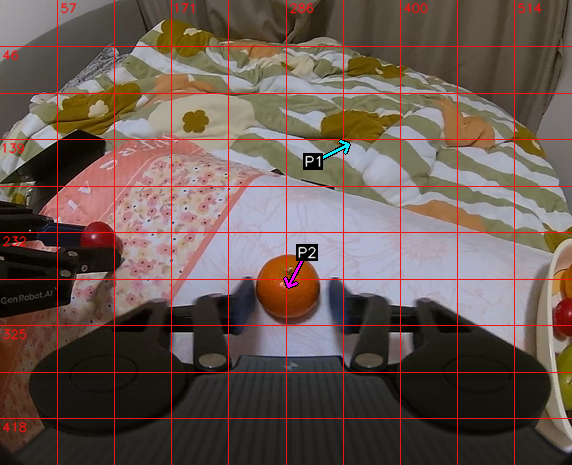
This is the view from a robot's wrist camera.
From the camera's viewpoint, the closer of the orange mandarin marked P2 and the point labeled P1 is the orange mandarin marked P2.
